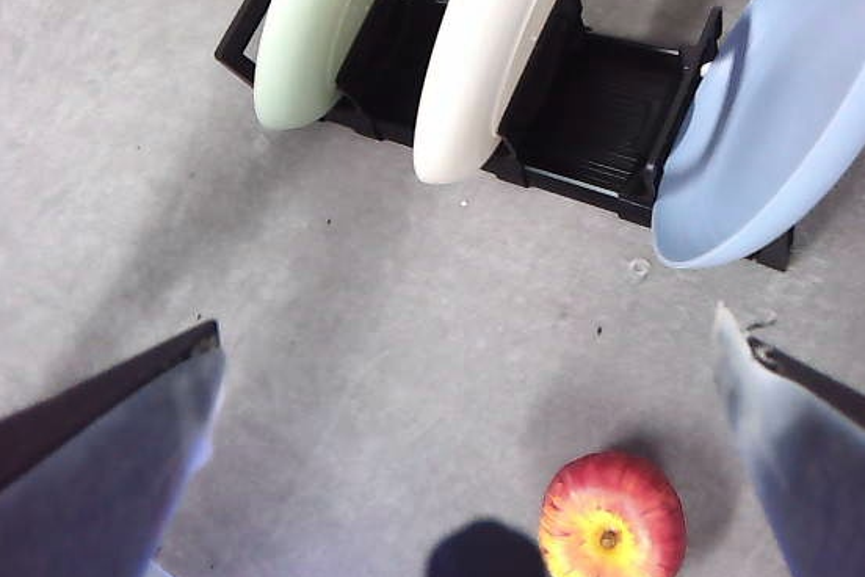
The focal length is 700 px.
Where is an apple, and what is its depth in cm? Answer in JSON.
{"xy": [611, 521], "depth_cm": 32.9}
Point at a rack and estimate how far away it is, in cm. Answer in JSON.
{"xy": [599, 113], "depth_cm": 46.4}
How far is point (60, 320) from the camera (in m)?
0.575
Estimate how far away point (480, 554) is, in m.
0.400
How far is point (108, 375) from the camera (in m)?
0.102
